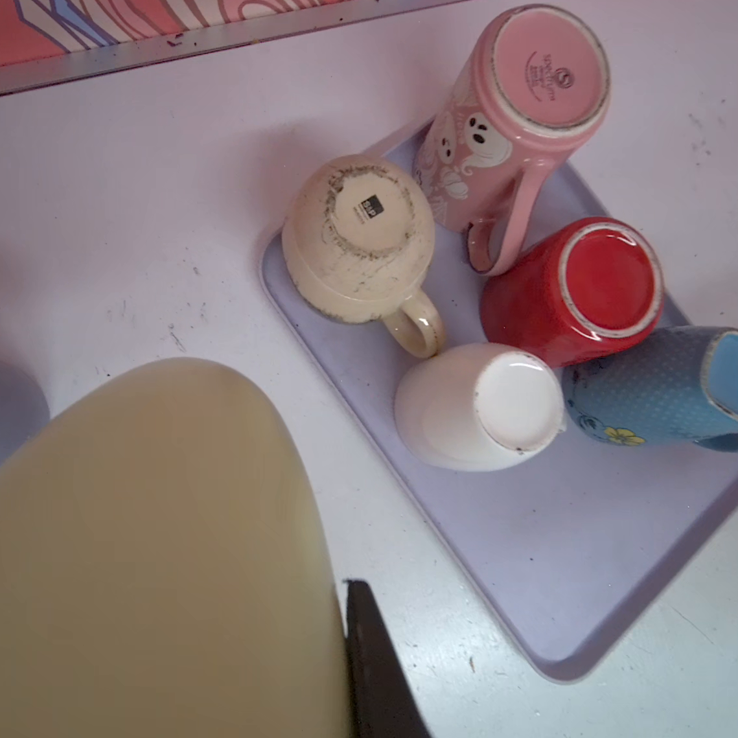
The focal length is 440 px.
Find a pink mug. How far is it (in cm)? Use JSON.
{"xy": [523, 112], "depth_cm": 24.2}
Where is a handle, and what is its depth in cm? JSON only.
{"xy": [415, 325], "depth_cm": 29.8}
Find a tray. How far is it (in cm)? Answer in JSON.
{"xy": [570, 533], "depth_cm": 33.6}
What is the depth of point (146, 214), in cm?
33.3
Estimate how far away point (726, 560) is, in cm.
35.1
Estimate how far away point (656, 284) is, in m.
0.274
